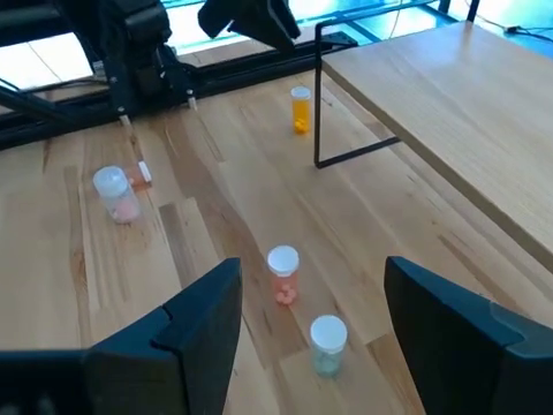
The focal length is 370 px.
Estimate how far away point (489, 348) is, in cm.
6.1
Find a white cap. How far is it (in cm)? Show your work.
Pixel: (328, 332)
Edge pixels: (328, 315), (328, 353)
Apparent size = 353 - 315 = 38 px
True size ≈ 2.7 cm
Distance = focal length · true size / apparent size = 370 · 2.7 / 38 = 26.3 cm
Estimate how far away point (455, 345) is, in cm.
7.1
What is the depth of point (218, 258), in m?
0.40
